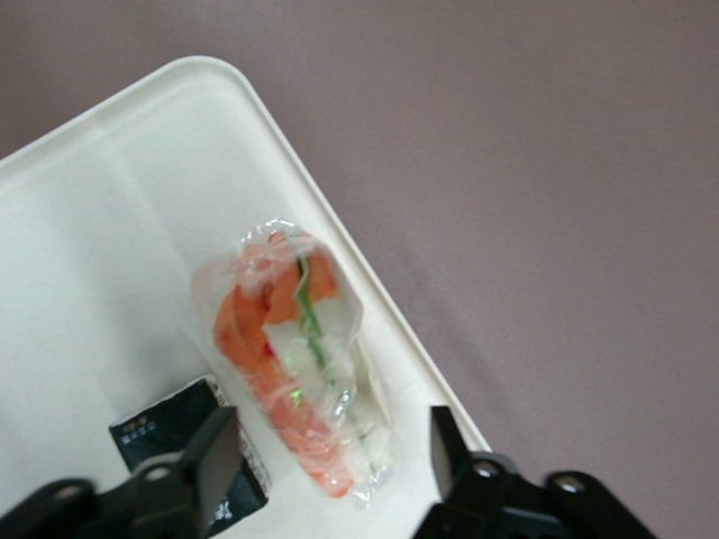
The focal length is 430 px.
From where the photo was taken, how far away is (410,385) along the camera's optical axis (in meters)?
0.254

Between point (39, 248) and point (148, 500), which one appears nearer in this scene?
point (148, 500)

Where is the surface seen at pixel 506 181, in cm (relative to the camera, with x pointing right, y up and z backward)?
(8.8, 5.5, -26.9)

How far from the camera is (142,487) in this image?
9.7 cm

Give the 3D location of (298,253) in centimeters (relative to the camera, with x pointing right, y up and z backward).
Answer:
(-2.4, 0.6, -16.0)

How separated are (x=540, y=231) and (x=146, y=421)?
0.248 m

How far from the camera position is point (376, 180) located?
0.264m

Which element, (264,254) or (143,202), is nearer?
(264,254)

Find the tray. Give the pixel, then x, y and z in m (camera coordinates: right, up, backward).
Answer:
(135, 225), at (-0.134, 0.026, -0.251)

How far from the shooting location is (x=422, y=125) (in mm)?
268

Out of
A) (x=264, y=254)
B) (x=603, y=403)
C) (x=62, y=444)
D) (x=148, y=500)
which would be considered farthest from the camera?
(x=603, y=403)

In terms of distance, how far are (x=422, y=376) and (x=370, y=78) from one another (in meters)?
0.186

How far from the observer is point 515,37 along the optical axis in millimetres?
276

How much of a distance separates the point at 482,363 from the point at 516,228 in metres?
0.085

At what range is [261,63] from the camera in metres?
0.265

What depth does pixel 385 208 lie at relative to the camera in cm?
26.3

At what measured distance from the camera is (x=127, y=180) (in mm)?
253

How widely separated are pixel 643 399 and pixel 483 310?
114 millimetres
